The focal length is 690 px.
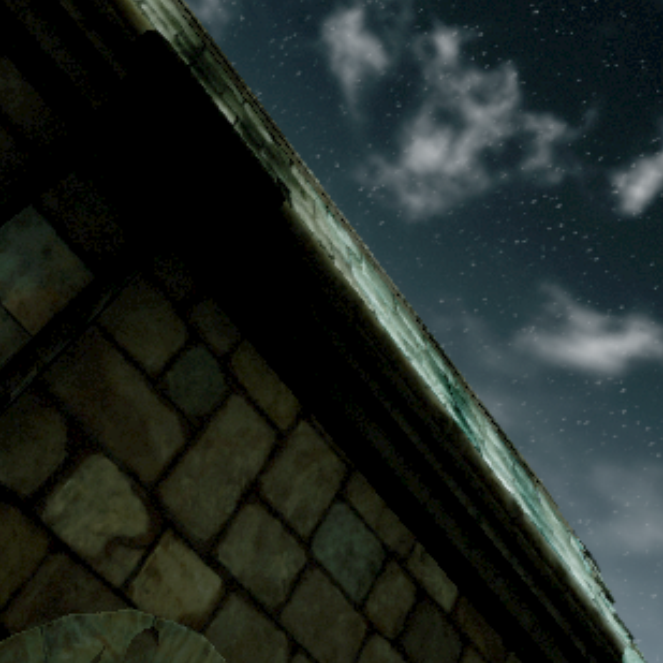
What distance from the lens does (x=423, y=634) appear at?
3.35m

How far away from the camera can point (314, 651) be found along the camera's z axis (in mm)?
2924

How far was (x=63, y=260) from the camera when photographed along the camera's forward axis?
2.23 m

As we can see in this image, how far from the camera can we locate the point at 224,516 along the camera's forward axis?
8.89 ft

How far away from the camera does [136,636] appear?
242cm

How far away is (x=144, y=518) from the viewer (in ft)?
8.16

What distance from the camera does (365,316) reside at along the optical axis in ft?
9.83

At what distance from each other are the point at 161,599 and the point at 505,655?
202 centimetres

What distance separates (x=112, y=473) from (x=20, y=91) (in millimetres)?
1403

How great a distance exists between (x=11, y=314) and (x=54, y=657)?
1.09 m

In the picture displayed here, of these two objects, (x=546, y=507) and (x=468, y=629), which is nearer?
(x=468, y=629)

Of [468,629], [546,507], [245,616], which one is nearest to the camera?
[245,616]

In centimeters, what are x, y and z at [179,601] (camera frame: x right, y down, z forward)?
(-56, 96, 255)

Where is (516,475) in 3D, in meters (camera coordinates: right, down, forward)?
(1.43, 1.10, 5.67)

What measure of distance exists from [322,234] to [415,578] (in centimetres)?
207

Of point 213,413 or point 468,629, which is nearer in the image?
point 213,413

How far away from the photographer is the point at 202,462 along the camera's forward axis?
2.67m

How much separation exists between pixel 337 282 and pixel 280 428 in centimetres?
66

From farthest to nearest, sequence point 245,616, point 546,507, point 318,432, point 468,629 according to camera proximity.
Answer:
point 546,507
point 468,629
point 318,432
point 245,616

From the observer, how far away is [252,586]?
275cm

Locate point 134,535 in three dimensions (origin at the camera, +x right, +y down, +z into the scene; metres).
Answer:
(-0.70, 0.70, 2.45)

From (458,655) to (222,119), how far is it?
2.72 meters

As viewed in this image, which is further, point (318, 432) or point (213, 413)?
point (318, 432)
